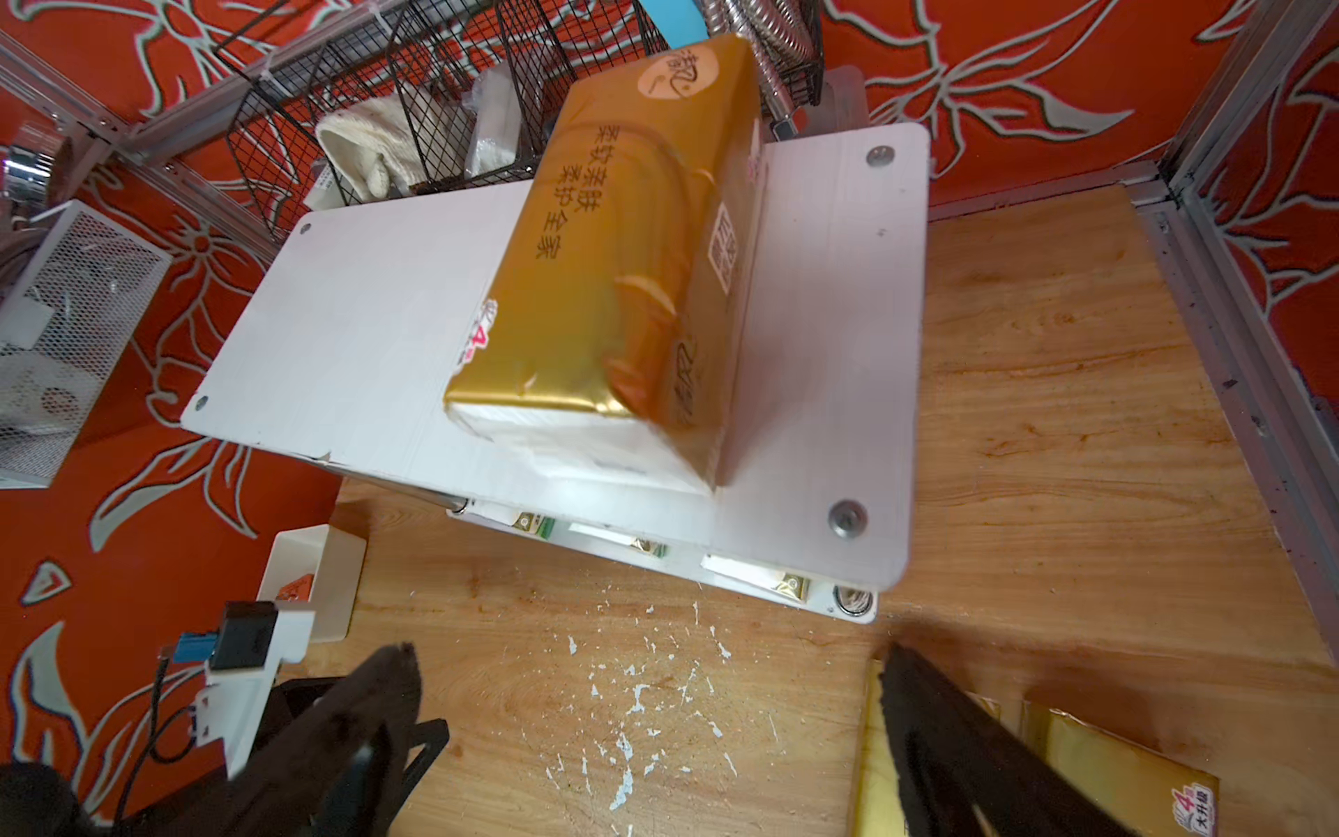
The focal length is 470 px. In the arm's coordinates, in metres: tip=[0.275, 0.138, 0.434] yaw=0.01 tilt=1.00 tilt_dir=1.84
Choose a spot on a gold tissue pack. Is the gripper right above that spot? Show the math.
Gold tissue pack: pixel (593, 379)
Going straight down, the gripper lands at: (819, 675)
Gap right in the image: about -0.019 m
Gap up in the image: about 0.068 m
Image right, in the arm's axes = (cos(yaw), sin(yaw)) = (cos(0.01), sin(0.01)) = (1.000, 0.010)
Image up, in the arm's axes = (-sin(yaw), cos(yaw)) = (-0.010, 1.000)
Move = gap right * image right + gap up * image up = -0.019 * (1.000, 0.010) + 0.068 * (-0.010, 1.000) = (-0.020, 0.068) m
Goal = tip + move = (0.275, 0.138) + (-0.020, 0.068) = (0.255, 0.206) m
Length of the move = sqrt((-0.020)^2 + 0.068^2) = 0.071 m
Lined up (within 0.02 m)? 0.071 >= 0.02, so no
